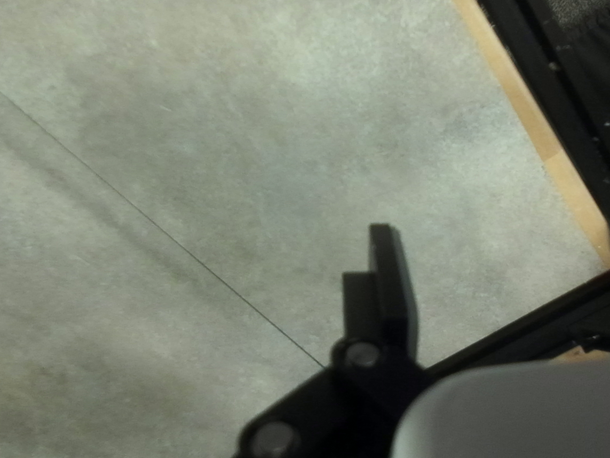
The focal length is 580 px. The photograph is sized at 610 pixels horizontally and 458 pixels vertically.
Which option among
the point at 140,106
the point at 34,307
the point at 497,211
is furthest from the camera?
the point at 34,307

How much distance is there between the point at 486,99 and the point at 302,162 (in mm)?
84

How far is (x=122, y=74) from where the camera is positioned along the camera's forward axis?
0.24 m

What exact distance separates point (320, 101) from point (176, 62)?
60 mm

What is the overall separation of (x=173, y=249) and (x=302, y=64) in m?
0.11

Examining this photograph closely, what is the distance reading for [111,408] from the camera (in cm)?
35.5

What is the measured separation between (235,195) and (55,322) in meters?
0.13

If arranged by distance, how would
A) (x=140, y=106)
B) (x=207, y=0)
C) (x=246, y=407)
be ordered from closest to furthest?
(x=207, y=0) → (x=140, y=106) → (x=246, y=407)

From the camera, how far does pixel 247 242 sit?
11.17 inches

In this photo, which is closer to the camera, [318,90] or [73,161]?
[318,90]

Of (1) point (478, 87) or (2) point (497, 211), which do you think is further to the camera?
(2) point (497, 211)

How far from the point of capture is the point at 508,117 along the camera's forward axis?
0.800 ft

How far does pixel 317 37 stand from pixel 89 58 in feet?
0.30

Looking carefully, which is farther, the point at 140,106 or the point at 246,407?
the point at 246,407

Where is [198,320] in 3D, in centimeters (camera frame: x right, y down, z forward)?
(-5.6, 4.9, 31.3)

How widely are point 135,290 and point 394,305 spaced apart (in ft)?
0.71

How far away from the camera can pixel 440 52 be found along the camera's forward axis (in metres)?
0.23

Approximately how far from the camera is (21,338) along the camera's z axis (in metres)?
0.32

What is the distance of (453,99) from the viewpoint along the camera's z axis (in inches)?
9.46

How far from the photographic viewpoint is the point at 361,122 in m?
0.25

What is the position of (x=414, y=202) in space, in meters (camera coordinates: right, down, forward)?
(0.052, -0.013, 0.269)

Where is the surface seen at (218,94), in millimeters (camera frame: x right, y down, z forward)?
(-35, -56, 242)

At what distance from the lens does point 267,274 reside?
0.29 m
